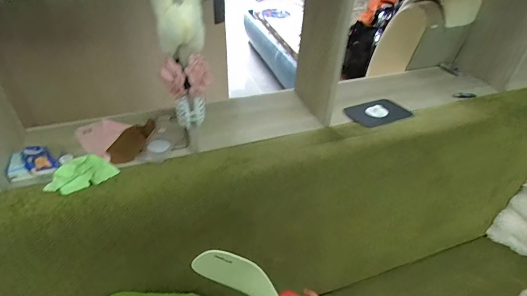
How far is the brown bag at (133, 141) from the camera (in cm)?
83.3
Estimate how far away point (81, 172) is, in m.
0.72
